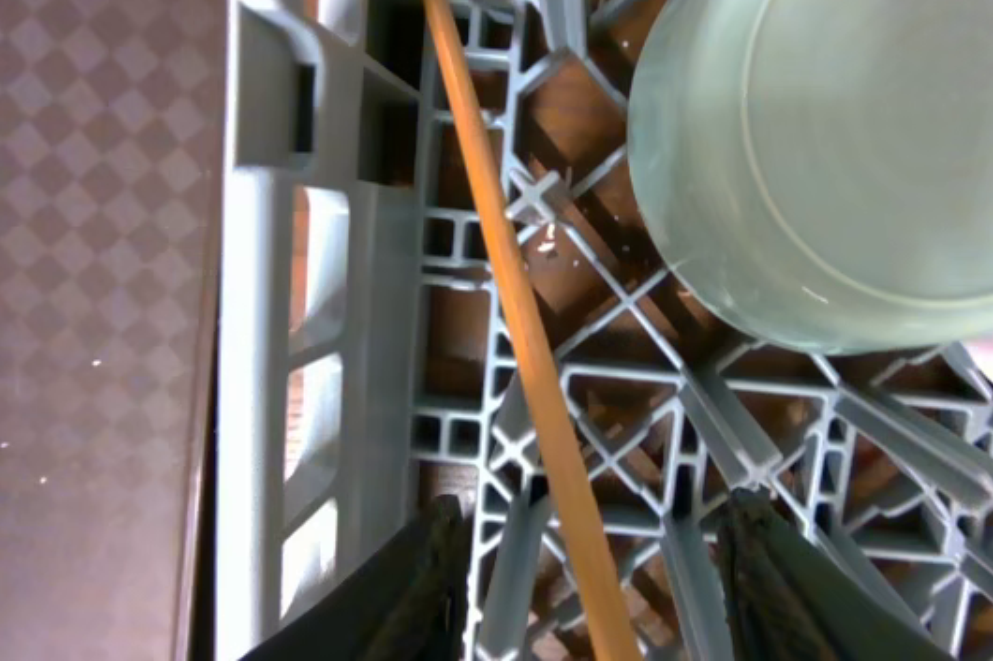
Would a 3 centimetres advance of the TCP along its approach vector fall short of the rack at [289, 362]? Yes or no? yes
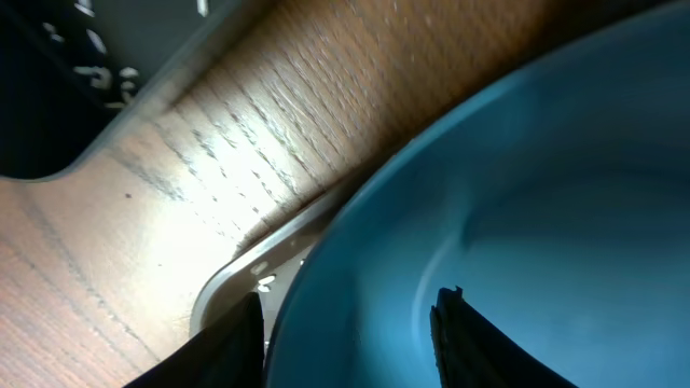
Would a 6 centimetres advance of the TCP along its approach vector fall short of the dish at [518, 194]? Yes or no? no
